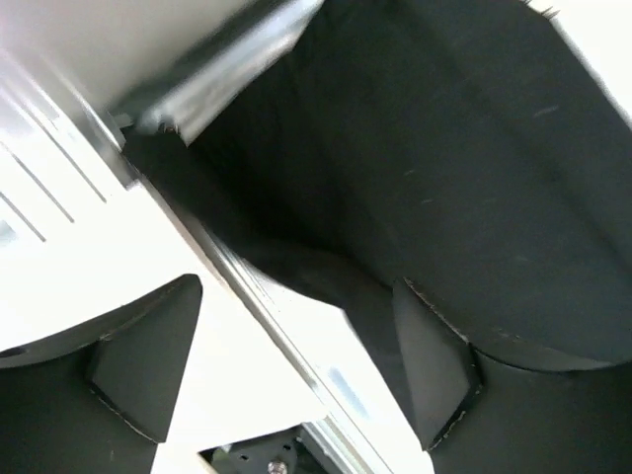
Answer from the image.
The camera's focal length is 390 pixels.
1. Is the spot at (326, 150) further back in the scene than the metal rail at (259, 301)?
No.
